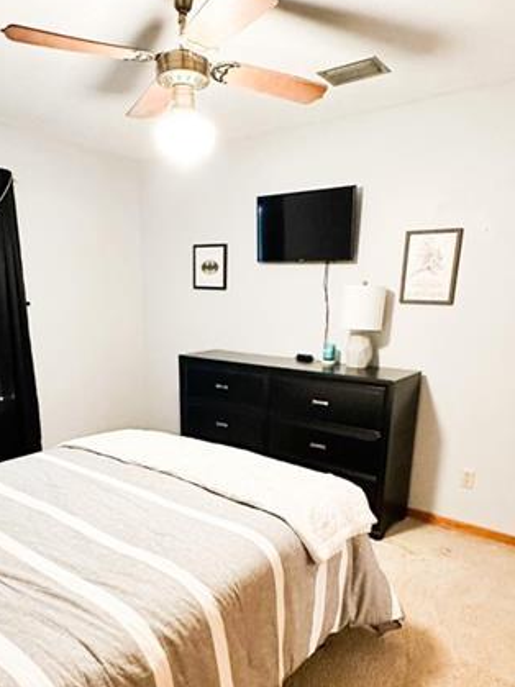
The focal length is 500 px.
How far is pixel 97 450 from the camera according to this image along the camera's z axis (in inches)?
85.5

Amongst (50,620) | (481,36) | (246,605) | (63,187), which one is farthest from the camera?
(63,187)

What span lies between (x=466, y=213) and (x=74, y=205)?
8.86 ft

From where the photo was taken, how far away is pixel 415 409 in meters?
3.12

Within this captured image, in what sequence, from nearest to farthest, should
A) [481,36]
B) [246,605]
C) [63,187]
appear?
1. [246,605]
2. [481,36]
3. [63,187]

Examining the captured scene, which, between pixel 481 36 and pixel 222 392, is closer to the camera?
pixel 481 36

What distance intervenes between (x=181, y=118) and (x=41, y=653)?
1.76 metres

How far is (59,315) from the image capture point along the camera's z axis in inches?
149

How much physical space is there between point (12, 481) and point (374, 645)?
162cm

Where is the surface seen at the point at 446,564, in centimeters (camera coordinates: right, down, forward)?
(101, 121, 257)

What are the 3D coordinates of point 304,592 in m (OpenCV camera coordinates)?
(0.15, 0.80, 1.47)

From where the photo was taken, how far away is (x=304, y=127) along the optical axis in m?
3.52

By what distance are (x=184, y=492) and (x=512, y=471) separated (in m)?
2.03

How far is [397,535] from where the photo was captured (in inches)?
114

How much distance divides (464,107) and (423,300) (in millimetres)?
1003

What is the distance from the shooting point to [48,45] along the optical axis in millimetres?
1745

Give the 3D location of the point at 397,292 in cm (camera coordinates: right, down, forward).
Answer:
(84, -27, 320)

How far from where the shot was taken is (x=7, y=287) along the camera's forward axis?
337 cm

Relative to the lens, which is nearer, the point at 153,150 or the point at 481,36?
the point at 481,36

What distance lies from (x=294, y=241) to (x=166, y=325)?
1429 mm

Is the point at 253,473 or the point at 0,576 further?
the point at 253,473

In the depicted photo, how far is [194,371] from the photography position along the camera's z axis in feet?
11.5

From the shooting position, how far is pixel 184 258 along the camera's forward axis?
4166 mm
